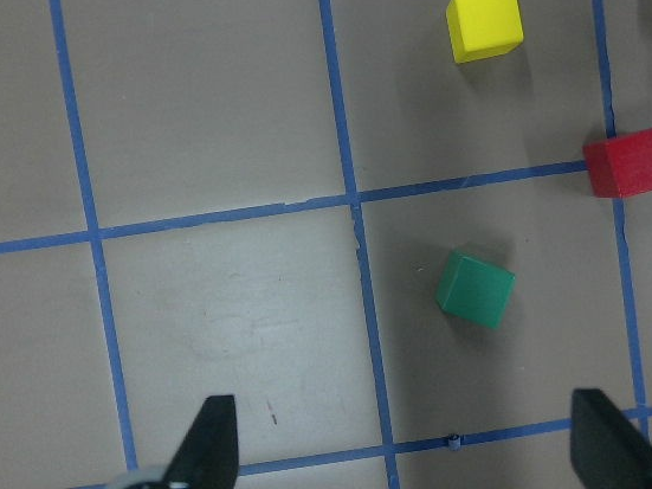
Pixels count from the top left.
**Question:** whats the distance to the red block near (631, 163) from the gripper fingers
Report lengths in mm.
**Answer:** 371

